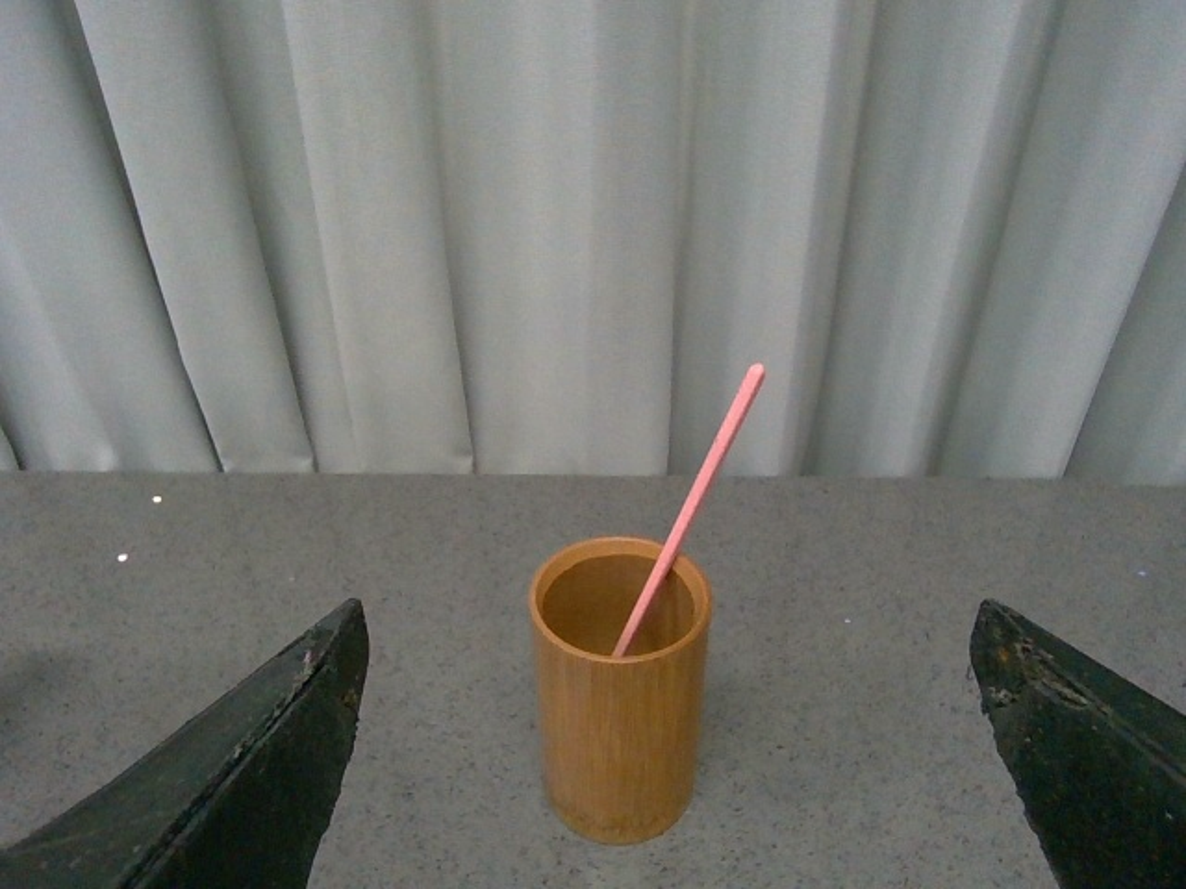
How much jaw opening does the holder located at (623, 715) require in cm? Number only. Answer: 7
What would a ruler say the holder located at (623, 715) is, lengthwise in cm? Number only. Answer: 15
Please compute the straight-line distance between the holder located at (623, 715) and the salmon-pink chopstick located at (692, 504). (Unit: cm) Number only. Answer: 10
